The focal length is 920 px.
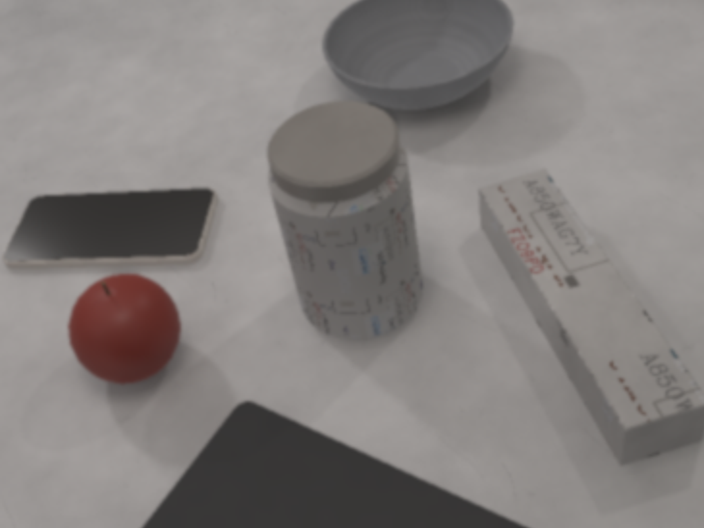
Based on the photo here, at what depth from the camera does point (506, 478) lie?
490mm

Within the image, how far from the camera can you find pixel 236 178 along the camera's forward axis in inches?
27.22

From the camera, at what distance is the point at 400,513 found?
470mm

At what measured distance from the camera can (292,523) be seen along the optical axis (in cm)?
47.4

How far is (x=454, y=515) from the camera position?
46.6 cm
